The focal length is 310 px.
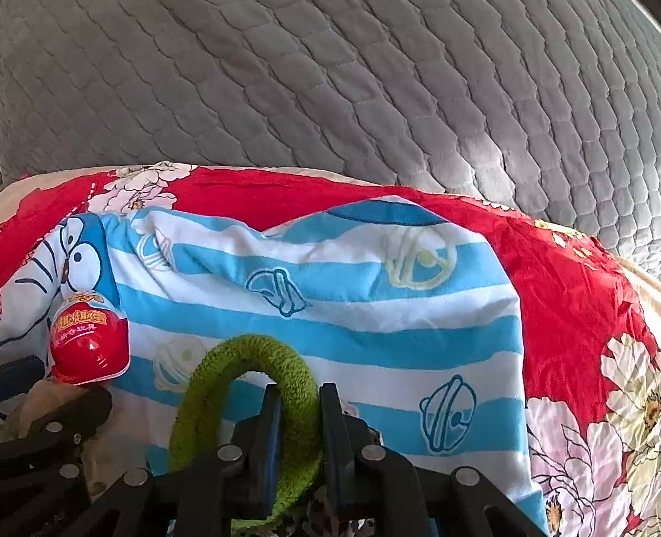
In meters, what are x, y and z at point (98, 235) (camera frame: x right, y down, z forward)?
(-0.152, -0.028, 0.162)

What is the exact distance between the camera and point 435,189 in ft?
1.193

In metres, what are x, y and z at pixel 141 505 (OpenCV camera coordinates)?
(-0.042, 0.051, 0.043)

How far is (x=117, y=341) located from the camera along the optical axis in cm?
12.0

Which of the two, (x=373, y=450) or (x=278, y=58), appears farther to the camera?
(x=278, y=58)

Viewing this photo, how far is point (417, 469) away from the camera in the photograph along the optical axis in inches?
2.62

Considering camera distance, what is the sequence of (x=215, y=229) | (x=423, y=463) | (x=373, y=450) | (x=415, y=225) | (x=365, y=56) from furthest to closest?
(x=365, y=56), (x=215, y=229), (x=415, y=225), (x=423, y=463), (x=373, y=450)

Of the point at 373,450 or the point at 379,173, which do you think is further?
the point at 379,173

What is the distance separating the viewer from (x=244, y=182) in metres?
0.275

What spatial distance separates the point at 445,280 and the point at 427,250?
0.016 m

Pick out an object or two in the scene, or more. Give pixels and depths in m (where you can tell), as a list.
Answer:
- fuzzy green hair ring (251, 355)
- blue-striped cartoon cloth (356, 305): 0.145 m

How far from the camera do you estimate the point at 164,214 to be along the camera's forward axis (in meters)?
0.171

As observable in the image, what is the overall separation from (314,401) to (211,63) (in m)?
0.374

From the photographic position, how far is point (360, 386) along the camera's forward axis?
14.4 centimetres

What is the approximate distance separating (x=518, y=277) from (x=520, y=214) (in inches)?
5.52

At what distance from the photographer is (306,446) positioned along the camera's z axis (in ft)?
0.291

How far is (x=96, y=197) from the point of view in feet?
0.784

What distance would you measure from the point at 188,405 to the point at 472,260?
14.3 cm
